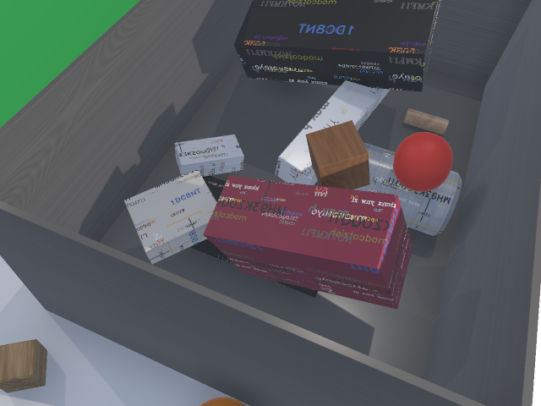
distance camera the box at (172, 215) The box at (172, 215) sits about 47.3 centimeters away.
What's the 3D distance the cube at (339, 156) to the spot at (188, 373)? They're about 25.7 centimeters apart.
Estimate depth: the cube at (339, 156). It's roughly 43.1 centimeters from the lens.
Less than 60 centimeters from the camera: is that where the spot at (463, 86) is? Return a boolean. false
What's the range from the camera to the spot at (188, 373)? Estimated at 45.5 centimeters.
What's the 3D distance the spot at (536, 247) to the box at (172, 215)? Around 32.2 centimeters, point to point.
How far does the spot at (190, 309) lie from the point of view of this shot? Roughly 31.2 centimeters from the viewpoint.
